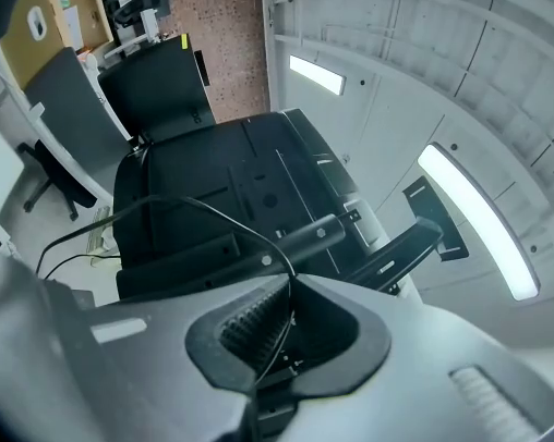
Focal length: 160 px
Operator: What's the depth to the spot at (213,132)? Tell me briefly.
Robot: 18.7 inches.
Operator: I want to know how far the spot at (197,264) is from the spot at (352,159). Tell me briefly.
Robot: I'd say 87.0 inches.
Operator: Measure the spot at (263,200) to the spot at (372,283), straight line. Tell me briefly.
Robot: I'd say 10.1 inches.
